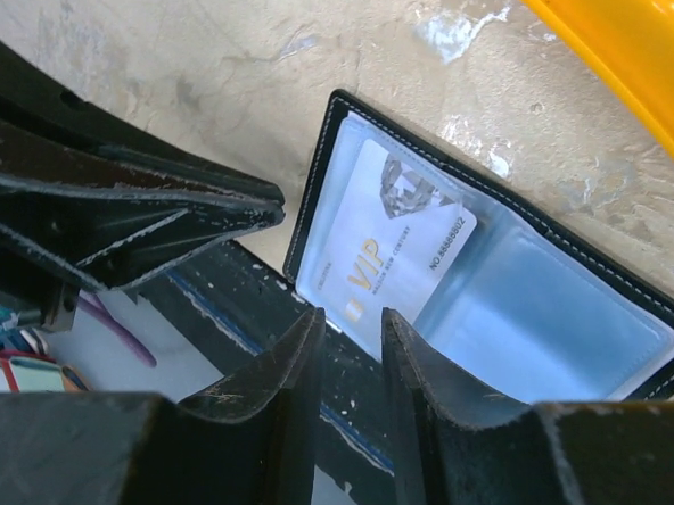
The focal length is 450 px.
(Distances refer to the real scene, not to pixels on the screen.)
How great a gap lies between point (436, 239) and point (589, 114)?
62mm

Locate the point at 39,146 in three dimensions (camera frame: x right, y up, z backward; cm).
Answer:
(-9.0, 3.2, -13.8)

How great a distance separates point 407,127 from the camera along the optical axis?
0.170 meters

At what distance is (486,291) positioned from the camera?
0.158 m

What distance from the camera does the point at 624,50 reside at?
0.090 metres

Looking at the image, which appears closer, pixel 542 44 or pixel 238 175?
pixel 542 44

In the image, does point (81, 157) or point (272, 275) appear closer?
point (81, 157)

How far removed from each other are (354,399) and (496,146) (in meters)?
0.154

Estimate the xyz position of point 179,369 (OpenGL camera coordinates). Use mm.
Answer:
(-131, -97, -374)

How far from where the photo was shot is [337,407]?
254 millimetres

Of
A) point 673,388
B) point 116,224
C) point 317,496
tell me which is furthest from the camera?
point 317,496

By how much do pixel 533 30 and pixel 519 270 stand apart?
0.074m

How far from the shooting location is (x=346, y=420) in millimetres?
252

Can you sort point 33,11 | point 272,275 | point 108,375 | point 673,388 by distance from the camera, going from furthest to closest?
point 108,375 > point 33,11 > point 272,275 > point 673,388

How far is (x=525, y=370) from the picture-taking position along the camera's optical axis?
0.516 feet

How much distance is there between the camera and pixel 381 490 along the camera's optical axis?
0.806ft

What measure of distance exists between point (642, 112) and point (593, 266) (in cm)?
5.5

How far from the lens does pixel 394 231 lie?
175 mm

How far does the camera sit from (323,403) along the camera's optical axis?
10.26 inches

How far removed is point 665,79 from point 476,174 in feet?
0.231

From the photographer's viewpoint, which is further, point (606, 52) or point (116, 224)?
point (116, 224)

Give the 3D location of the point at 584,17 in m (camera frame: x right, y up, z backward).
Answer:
(0.052, 0.050, -0.093)

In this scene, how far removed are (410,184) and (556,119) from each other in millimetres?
52
